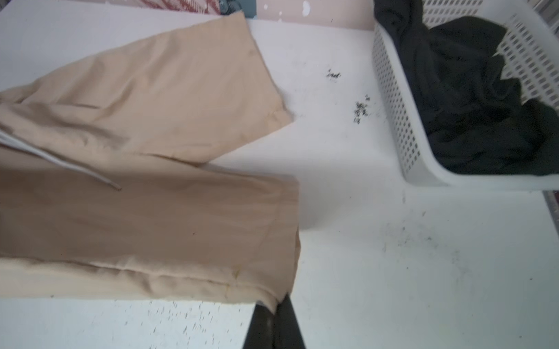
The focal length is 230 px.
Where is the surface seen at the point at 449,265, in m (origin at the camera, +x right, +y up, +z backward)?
(0.233, -0.116, -0.328)

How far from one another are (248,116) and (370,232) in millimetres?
265

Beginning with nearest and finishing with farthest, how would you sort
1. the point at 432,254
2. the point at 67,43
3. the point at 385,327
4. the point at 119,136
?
the point at 385,327
the point at 432,254
the point at 119,136
the point at 67,43

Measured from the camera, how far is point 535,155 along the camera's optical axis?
25.9 cm

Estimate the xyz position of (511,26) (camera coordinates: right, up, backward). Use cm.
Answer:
(40.1, 24.1, -39.9)

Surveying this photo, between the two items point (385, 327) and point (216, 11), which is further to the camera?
point (216, 11)

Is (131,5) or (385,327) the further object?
(131,5)

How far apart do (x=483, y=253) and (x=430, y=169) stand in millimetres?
172

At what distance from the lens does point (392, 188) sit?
14.44 inches

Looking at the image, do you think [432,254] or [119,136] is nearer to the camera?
[432,254]

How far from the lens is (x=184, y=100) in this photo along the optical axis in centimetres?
41.5

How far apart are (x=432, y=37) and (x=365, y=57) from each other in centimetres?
11.5

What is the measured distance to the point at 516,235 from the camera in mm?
346

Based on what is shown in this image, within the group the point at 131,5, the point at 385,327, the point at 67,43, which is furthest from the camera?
the point at 131,5

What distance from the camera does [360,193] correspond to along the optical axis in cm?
36.3

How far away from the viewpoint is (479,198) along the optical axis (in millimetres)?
365

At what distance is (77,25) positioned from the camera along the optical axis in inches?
19.33

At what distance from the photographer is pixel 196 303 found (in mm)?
299

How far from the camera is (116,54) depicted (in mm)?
439

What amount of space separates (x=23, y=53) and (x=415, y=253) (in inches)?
31.63

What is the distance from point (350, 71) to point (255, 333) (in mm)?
482

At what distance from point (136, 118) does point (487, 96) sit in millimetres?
586

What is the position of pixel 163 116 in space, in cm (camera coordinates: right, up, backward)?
(-20.5, 9.6, -40.0)
